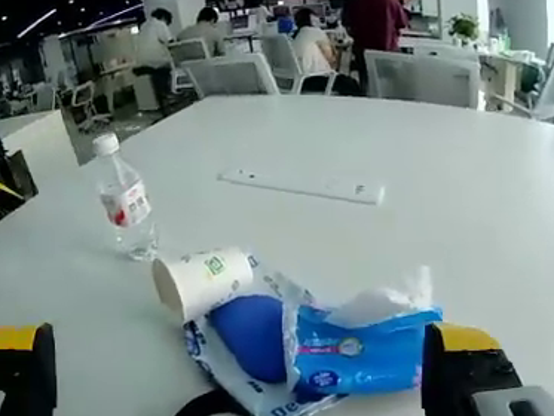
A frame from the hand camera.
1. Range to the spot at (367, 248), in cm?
Its depth is about 40.1 centimeters.
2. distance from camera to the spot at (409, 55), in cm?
I'd estimate 95.4 centimeters.
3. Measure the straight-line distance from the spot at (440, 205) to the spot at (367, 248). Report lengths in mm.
Roughly 165 millimeters.
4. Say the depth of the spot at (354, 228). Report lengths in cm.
It's about 43.8 centimeters away.
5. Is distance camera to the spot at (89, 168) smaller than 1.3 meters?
Yes.
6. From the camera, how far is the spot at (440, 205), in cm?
It's roughly 45.8 centimeters from the lens.
